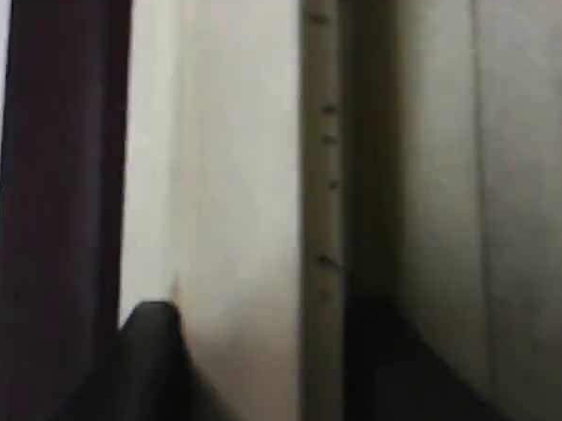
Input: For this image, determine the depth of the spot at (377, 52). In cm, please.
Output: 12.9 cm
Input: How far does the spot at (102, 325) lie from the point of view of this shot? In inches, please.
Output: 5.1 in
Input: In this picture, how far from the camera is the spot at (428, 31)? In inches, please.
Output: 5.0 in
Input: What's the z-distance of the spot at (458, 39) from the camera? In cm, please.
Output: 12.5 cm
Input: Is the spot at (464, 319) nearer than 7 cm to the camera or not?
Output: no
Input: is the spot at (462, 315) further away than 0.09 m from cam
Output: yes
